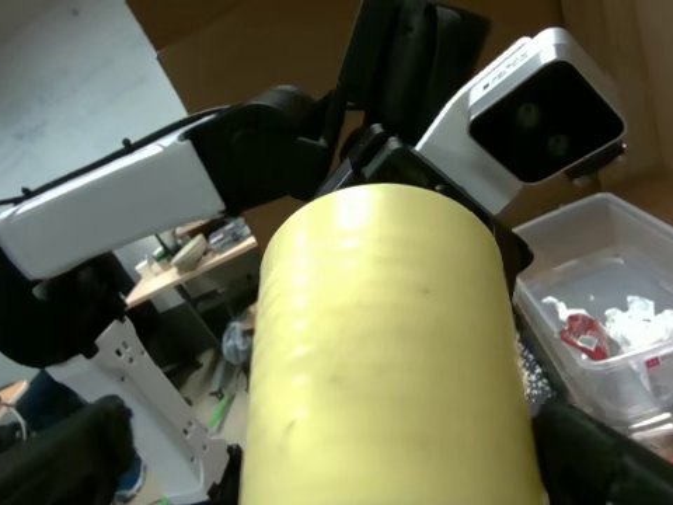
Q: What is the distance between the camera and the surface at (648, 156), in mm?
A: 822
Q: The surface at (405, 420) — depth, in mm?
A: 76
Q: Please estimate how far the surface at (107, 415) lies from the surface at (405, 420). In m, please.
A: 0.055
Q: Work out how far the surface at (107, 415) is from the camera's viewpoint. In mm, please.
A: 84
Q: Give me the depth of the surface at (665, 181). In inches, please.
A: 31.7
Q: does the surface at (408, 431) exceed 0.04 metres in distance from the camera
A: Yes.
